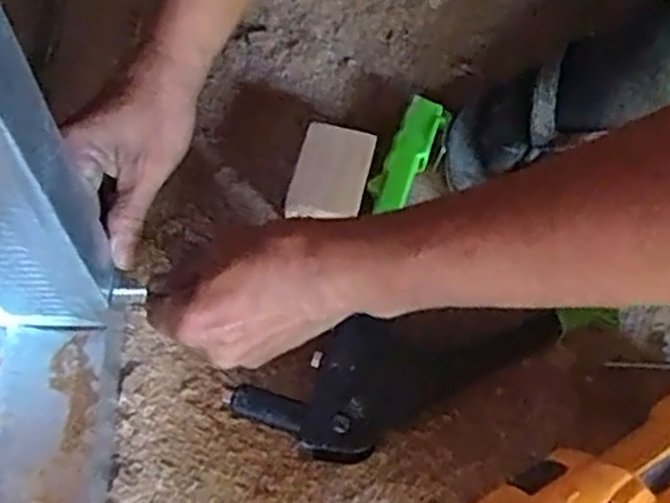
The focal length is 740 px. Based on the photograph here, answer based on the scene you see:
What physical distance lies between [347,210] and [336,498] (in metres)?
0.168

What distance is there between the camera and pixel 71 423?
0.402m

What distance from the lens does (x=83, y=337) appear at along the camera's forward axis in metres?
0.431

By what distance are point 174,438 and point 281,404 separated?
62 mm

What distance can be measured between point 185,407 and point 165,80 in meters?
0.183

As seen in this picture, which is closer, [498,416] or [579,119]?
[498,416]

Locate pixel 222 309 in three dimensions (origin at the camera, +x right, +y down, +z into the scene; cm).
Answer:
(-5.6, 2.8, 36.7)

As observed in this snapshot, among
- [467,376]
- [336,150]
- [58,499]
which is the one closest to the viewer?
[58,499]

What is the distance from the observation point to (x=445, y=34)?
55.6 cm

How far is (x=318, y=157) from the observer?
471mm

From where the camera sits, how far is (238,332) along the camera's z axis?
0.375m

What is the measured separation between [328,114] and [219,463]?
0.825 ft

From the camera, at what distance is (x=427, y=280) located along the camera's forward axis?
1.065ft

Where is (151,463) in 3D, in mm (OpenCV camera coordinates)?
(-97, 112, 396)

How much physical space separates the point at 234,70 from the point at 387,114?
0.119 meters

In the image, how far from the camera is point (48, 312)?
0.419m

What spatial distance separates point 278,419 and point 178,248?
13.5cm

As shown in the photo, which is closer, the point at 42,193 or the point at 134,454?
the point at 42,193

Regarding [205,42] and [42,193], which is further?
[205,42]

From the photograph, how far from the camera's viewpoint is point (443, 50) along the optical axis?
547mm

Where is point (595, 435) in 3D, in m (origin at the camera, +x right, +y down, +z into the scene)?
(0.142, 0.100, 0.412)

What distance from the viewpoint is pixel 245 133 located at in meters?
0.509

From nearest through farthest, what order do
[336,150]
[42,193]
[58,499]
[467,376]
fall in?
[42,193] → [58,499] → [467,376] → [336,150]
